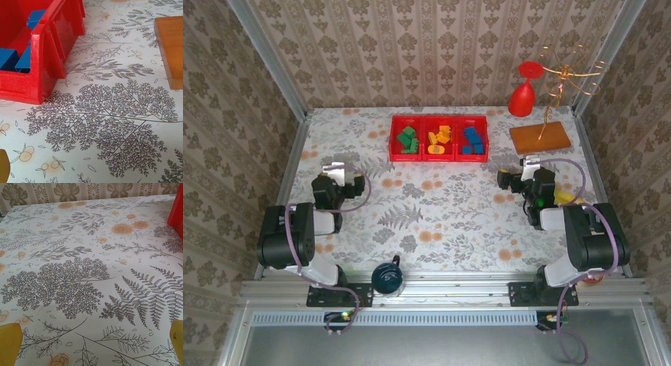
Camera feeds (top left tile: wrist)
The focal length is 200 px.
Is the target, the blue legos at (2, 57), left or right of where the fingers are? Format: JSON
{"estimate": "left"}

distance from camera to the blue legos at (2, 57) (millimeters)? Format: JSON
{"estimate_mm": 230}

